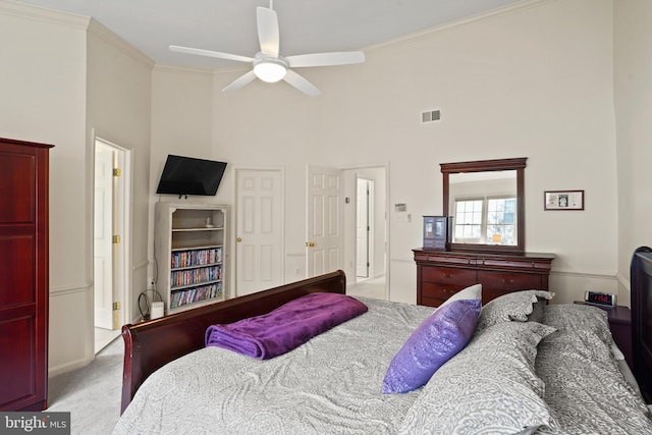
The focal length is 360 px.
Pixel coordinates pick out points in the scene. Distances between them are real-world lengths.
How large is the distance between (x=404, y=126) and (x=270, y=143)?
1.91 m

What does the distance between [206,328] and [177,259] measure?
2.83 m

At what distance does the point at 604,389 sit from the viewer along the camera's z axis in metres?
1.17

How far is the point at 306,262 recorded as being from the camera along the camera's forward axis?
482 cm

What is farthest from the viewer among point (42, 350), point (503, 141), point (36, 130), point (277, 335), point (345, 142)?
point (345, 142)

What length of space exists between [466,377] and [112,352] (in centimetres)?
359

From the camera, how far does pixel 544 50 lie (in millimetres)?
3662

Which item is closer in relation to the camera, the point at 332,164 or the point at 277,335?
the point at 277,335

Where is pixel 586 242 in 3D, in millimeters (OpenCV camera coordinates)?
(2522, 247, 3477)

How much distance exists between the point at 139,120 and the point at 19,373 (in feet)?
9.66

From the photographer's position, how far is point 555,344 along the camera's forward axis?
5.20ft

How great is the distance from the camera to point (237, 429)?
4.07 feet

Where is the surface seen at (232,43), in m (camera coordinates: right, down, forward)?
(-1.10, -2.05, 4.22)

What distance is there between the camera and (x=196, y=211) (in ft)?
16.6

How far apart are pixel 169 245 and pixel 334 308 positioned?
2889 millimetres

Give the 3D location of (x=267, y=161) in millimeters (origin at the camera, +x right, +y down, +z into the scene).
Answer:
(-842, -806, 5160)

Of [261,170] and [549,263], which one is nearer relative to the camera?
[549,263]

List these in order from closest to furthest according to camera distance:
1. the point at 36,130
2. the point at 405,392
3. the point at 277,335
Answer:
the point at 405,392
the point at 277,335
the point at 36,130

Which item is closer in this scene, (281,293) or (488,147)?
(281,293)

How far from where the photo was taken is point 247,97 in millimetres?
5121

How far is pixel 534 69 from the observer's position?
146 inches

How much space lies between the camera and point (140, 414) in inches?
58.2

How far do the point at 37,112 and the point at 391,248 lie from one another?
3860mm
